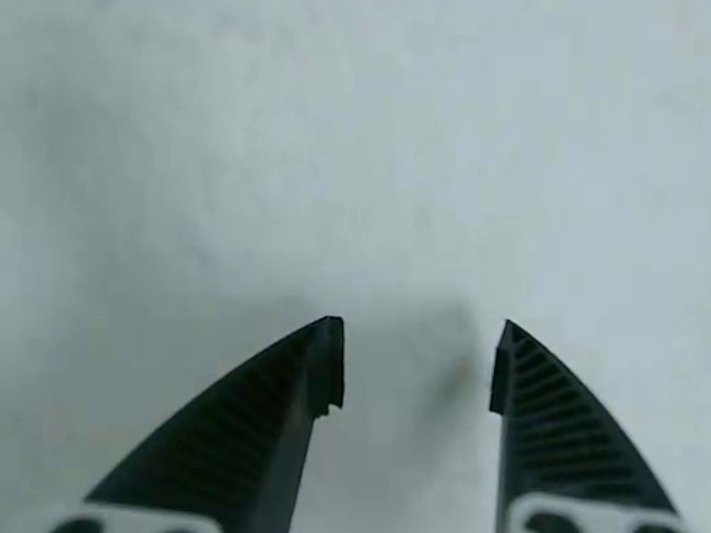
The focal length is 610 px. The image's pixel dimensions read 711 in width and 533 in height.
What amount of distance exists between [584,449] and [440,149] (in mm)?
71

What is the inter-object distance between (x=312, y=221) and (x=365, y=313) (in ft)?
0.079

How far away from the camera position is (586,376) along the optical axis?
0.450ft

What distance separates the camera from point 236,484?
8.8 cm

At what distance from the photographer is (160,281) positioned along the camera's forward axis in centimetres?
14.4

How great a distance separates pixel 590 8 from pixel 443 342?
83mm

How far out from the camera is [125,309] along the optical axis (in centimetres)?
14.5

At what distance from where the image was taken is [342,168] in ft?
0.456

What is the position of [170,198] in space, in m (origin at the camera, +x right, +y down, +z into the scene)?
(-0.043, -0.016, 0.144)

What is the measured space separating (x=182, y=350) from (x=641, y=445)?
104 mm

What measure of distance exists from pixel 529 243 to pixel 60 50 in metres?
0.119

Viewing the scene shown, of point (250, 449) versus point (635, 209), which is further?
point (635, 209)

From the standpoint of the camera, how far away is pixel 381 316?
0.140 metres

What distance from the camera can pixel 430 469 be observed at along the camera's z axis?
13.8 centimetres

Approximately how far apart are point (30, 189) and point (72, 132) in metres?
0.017

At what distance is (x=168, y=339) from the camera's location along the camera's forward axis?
0.472 feet

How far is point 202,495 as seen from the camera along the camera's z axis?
86mm

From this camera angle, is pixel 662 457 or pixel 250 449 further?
pixel 662 457

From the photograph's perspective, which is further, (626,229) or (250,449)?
(626,229)

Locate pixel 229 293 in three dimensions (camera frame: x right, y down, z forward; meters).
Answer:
(-0.029, 0.006, 0.141)

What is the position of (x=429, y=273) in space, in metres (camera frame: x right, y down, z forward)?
(0.016, 0.002, 0.136)
